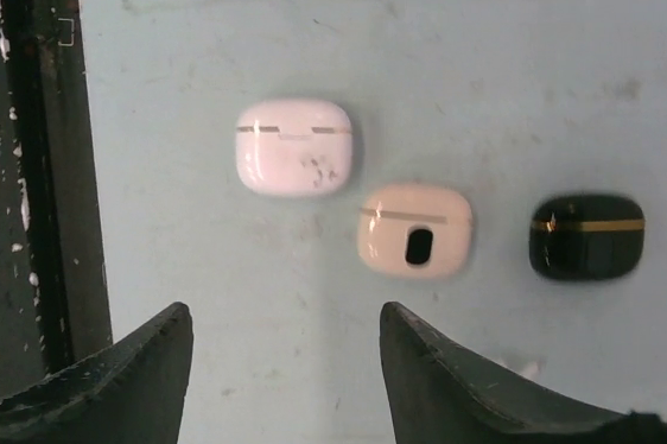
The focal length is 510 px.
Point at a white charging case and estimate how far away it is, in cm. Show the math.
Pixel: (293, 131)
Edges: (236, 147), (351, 147)
Apparent span = 351 - 236 = 115 px
Real span ≈ 5.2 cm
Depth = focal length × real span / apparent span = 510 × 5.2 / 115 = 23.1 cm
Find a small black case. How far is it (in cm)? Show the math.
Pixel: (586, 229)
Edges: (529, 237), (643, 237)
Apparent span = 643 - 529 = 114 px
Real span ≈ 5.2 cm
Depth = focal length × real span / apparent span = 510 × 5.2 / 114 = 23.3 cm
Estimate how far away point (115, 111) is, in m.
0.246
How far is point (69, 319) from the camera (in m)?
0.264
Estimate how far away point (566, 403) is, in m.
0.076
